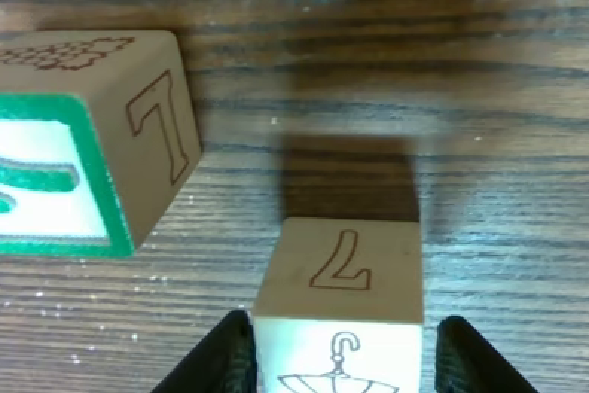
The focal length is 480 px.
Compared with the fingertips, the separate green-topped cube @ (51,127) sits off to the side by 1.7 in to the left.
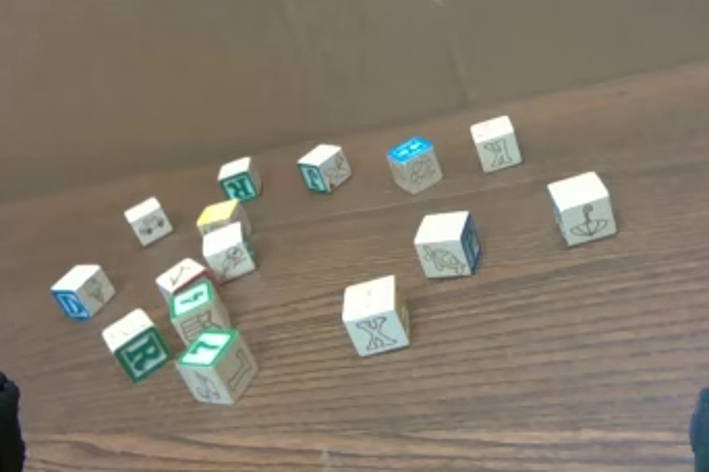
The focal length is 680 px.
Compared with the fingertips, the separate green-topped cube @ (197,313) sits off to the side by 4.5 in to the left.
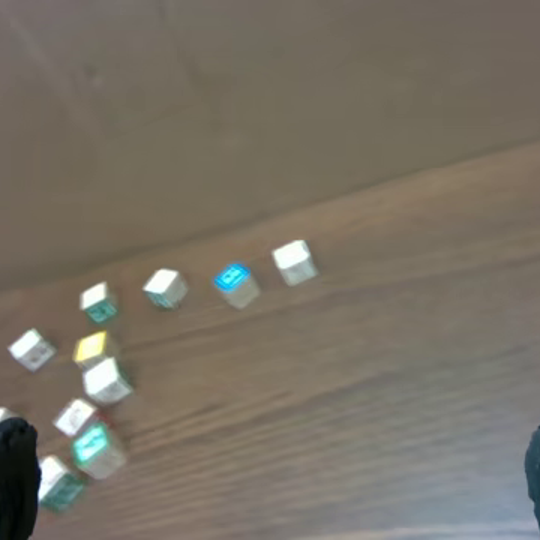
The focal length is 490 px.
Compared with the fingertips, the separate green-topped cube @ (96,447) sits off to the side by 6.6 in to the left.
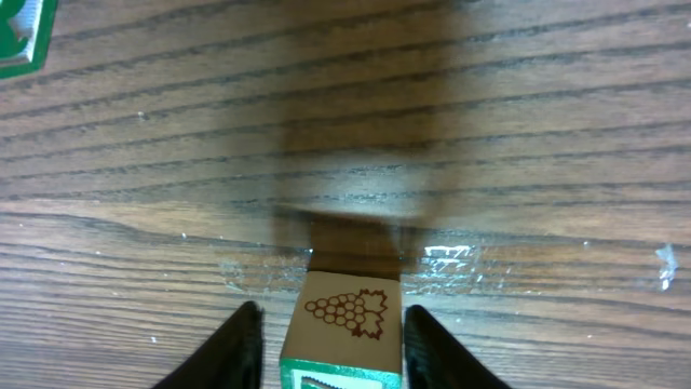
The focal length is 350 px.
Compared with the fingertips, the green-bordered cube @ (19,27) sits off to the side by 2.8 in to the left.
